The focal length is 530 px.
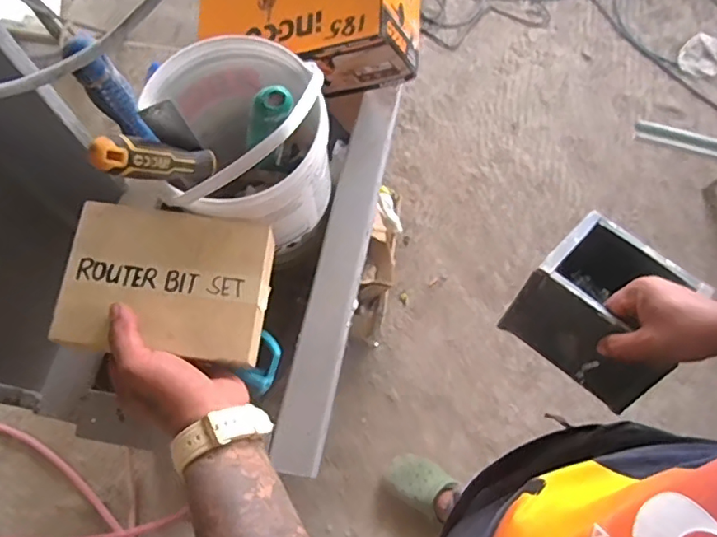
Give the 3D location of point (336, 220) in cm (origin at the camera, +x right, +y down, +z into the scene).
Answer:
(-2.4, -5.4, 58.9)

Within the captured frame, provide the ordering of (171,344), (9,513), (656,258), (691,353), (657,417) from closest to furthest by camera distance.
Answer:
(171,344)
(691,353)
(656,258)
(9,513)
(657,417)

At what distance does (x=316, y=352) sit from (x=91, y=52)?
34.9 cm

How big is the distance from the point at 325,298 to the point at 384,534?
1023 millimetres

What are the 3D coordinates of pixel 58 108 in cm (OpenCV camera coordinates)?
(-25.9, -13.8, 45.5)

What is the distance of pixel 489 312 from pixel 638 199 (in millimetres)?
625

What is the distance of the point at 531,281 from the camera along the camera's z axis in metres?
0.574

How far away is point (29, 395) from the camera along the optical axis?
1.621 ft

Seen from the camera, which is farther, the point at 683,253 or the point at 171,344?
the point at 683,253

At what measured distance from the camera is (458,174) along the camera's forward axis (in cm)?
170.9

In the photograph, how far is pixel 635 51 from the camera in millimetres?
1920

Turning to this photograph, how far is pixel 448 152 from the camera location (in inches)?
68.37

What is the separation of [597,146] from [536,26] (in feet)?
1.757

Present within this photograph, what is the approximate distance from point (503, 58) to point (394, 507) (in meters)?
1.526

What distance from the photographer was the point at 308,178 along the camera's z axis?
482 millimetres

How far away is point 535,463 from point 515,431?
0.869 metres

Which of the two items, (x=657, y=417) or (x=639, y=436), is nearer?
(x=639, y=436)

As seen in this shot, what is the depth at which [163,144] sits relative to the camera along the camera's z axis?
17.03 inches

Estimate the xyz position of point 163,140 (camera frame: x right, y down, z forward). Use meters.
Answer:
(-0.162, -0.107, 0.439)

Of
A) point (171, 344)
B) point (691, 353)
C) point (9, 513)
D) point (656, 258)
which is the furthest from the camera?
point (9, 513)

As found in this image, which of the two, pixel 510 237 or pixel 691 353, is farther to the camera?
pixel 510 237

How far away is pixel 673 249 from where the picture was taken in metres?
1.601

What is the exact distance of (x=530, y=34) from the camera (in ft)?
6.326
